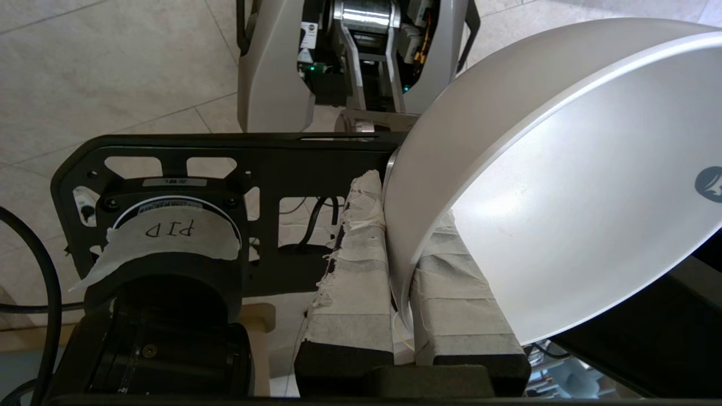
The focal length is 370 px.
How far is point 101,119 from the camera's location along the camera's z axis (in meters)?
1.08

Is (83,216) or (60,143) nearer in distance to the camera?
(83,216)

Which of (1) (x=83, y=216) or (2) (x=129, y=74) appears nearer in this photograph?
(1) (x=83, y=216)

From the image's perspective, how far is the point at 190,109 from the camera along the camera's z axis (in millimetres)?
1128

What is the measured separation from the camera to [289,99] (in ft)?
3.01

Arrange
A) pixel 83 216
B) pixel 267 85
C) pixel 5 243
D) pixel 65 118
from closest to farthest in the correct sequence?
1. pixel 83 216
2. pixel 267 85
3. pixel 65 118
4. pixel 5 243

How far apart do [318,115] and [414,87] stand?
33.2 cm

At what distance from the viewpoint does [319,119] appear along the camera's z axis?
3.856 ft

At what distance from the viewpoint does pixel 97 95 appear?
3.378 ft

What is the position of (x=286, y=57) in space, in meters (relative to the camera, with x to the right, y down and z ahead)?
(-0.173, -0.342, 0.833)

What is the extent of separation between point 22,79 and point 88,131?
19.2cm

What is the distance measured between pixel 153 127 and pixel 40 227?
0.61m

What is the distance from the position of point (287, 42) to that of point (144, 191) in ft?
2.16

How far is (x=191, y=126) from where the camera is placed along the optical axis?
1.17 meters

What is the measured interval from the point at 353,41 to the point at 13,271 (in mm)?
1543

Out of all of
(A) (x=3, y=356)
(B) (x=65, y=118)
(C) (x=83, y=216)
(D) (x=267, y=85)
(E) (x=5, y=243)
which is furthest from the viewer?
(A) (x=3, y=356)

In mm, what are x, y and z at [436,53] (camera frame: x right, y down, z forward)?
(186, -388, 923)

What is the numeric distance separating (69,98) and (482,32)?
1235 millimetres

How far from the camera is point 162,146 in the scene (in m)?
0.25

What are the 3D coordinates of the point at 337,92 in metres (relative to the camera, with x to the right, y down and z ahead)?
(-0.075, -0.335, 1.075)

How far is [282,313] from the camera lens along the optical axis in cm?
207.5

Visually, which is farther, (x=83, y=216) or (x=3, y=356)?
(x=3, y=356)

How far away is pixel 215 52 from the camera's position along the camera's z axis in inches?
40.09
